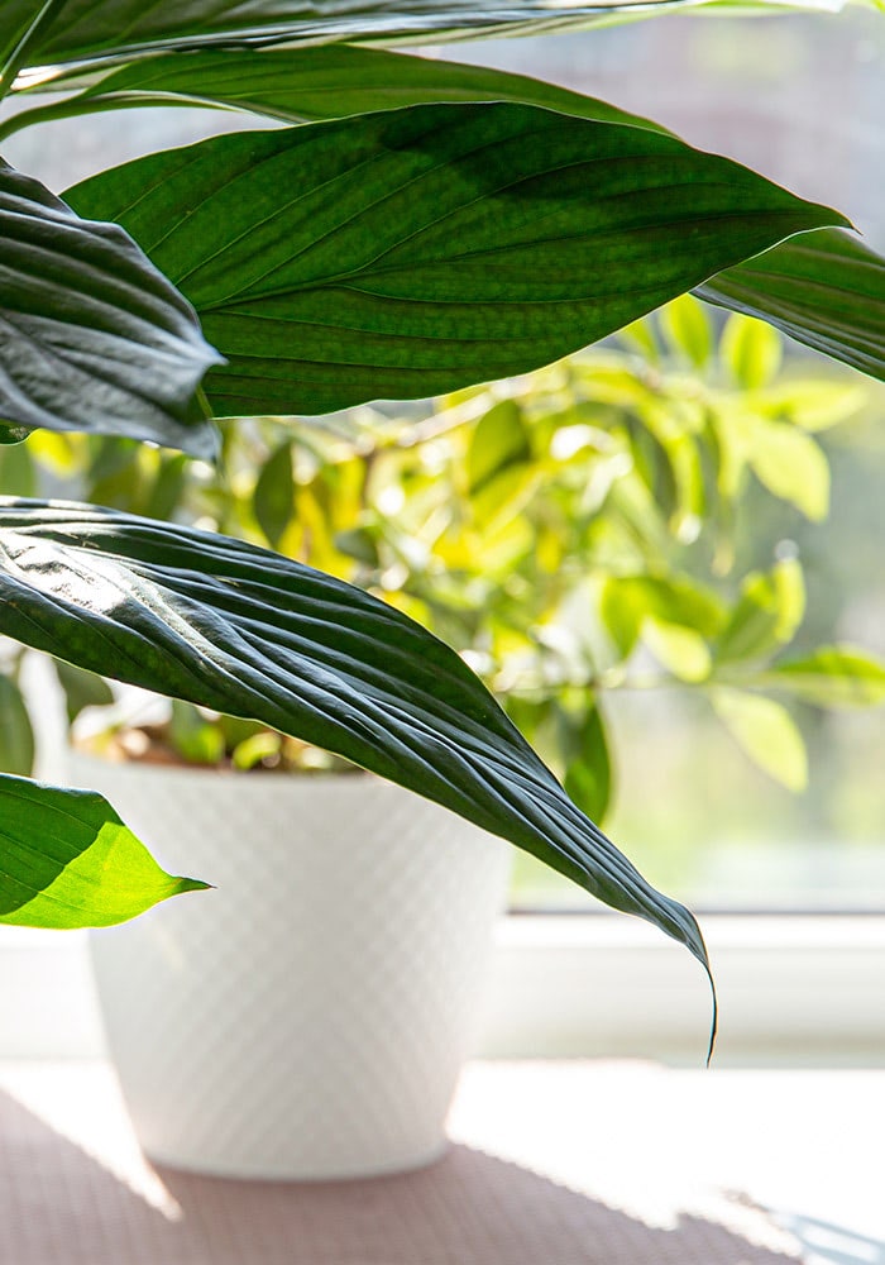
Hey, which is nearer the camera, the dark green leaf located at (429, 244) or the white ceramic pot located at (296, 970)?
The dark green leaf.
Find the distance between point (607, 289) and the camera.
Approximately 44.7 cm.
Find the distance between point (20, 755) and the camera.
Approximately 71.4 cm.
Depth to point (425, 968), please.
Approximately 71.1 cm.
Estimate the distance between the camera and point (553, 740).
Approximately 75.1 cm.
